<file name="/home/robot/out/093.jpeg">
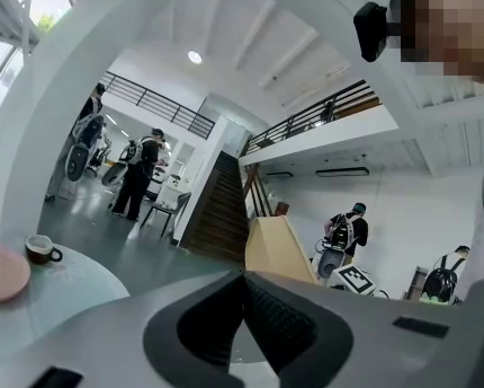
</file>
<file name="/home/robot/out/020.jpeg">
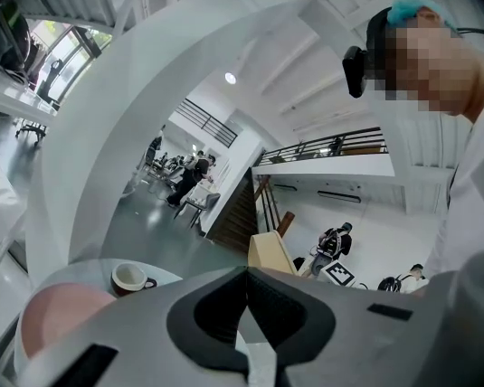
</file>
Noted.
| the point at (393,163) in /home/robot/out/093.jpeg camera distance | 2.29 m |
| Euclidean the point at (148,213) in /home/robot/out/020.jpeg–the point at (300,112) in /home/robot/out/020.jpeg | 6.43 m |
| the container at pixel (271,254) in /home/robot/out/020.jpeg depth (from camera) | 0.21 m |
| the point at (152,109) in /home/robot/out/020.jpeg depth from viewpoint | 0.31 m |
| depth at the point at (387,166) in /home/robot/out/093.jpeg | 2.44 m |
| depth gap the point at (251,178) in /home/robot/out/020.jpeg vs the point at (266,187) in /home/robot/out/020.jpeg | 0.93 m |
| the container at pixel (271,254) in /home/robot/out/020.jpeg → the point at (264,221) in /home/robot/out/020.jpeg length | 3.60 m |
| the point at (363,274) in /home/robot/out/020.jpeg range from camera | 1.85 m |
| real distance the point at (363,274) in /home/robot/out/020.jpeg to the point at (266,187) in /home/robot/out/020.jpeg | 3.54 m |
